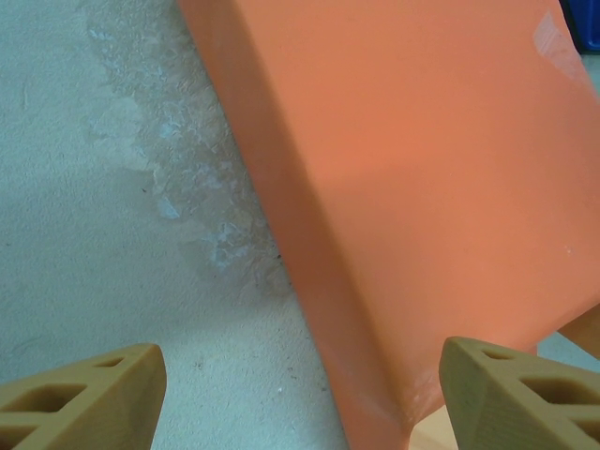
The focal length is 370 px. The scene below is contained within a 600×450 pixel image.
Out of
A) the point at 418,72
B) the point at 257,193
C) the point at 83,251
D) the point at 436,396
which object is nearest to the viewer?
the point at 436,396

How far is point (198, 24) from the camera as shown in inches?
6.55

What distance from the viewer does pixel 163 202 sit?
169 mm

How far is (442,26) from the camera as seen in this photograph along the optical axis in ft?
0.46

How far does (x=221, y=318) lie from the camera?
16.6 centimetres

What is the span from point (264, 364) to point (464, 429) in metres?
0.10

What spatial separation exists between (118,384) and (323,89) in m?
0.10

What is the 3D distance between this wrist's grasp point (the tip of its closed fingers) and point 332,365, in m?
0.07

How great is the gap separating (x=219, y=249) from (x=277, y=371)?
0.204ft

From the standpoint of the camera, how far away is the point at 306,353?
174 millimetres

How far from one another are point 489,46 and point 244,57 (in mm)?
98

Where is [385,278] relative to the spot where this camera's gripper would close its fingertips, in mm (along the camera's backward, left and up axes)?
(-19, -27, 17)

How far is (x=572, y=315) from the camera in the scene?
0.428ft

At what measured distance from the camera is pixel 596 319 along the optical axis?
0.16m

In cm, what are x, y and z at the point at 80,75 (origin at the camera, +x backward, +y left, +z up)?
(-17.0, 10.1, 6.9)

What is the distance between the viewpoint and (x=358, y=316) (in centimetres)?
11.3

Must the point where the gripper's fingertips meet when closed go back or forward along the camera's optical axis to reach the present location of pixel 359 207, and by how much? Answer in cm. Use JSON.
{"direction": "forward", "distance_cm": 2.1}

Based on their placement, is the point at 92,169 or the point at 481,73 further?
the point at 92,169

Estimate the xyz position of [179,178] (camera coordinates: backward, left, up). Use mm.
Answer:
(-173, 55, 21)

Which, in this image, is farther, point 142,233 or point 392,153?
point 142,233

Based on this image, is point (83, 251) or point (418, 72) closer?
point (418, 72)

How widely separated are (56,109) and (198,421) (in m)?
0.15

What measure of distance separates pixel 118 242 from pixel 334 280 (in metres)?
0.10

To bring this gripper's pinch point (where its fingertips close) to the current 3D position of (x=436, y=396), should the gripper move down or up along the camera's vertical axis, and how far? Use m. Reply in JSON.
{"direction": "down", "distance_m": 0.019}

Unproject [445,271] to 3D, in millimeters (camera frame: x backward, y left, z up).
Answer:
(-119, -49, -16)

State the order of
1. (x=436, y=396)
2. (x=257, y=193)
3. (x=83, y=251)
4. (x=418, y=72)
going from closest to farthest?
1. (x=436, y=396)
2. (x=418, y=72)
3. (x=83, y=251)
4. (x=257, y=193)

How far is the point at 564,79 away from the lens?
0.507 ft
